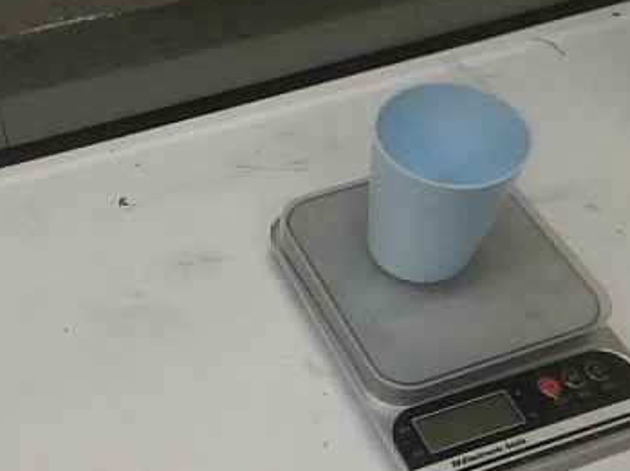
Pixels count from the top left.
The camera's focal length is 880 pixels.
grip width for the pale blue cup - 6.5 centimetres
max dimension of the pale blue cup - 9.9 centimetres
